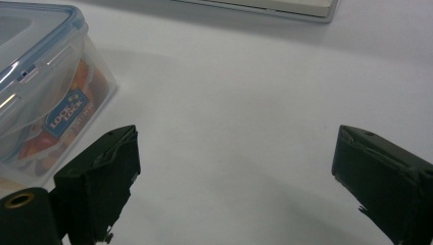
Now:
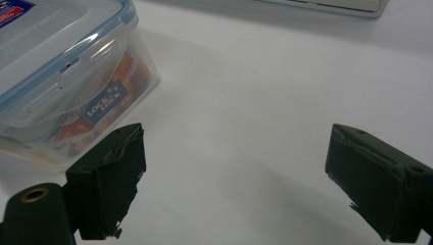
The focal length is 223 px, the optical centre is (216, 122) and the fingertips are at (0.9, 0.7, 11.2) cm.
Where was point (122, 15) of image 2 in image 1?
[71, 22]
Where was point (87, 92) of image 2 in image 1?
[45, 101]
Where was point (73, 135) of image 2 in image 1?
[38, 150]
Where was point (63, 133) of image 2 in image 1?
[27, 149]
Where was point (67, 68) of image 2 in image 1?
[24, 77]
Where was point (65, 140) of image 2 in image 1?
[30, 157]
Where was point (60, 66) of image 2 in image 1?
[16, 75]
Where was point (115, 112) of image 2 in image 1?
[80, 122]
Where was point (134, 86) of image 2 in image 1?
[94, 93]
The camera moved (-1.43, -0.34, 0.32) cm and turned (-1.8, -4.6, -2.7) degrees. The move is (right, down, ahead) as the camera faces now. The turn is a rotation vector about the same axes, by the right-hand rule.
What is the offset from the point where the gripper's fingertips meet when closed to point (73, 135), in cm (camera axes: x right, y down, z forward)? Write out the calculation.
Match in image 1: (38, 150)
Lens distortion: small
Without the rotation = (38, 150) rotated by (1.8, 4.6, 2.7) degrees = (65, 134)
Parallax in x = 65 - 73 = -8 px, too small to triangulate
Depth ≈ 15.5 cm
Right of the camera ≈ -10.1 cm
Down from the camera ≈ 0.9 cm
From the fingertips = (right, down, depth) - fingertips = (-10.1, 0.9, 15.5) - (0.9, 0.7, 11.2) = (-11.0, 0.2, 4.3) cm
Would closing now pinch that exact spot? no
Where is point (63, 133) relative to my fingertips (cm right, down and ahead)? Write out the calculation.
Match in image 1: (27, 149)
Lens distortion: small
Without the rotation = (27, 149) rotated by (1.8, 4.6, 2.7) degrees = (55, 133)
Parallax in x = 55 - 63 = -8 px, too small to triangulate
Depth ≈ 15.0 cm
Right of the camera = (x - centre x) × depth / focal length = (63 - 216) × 15.0 / 223 = -10.3 cm
Down from the camera = (y - centre y) × depth / focal length = (133 - 122) × 15.0 / 223 = 0.7 cm
From the fingertips = (right, down, depth) - fingertips = (-10.3, 0.7, 15.0) - (0.9, 0.7, 11.2) = (-11.2, 0.0, 3.8) cm
Would closing now pinch that exact spot? no
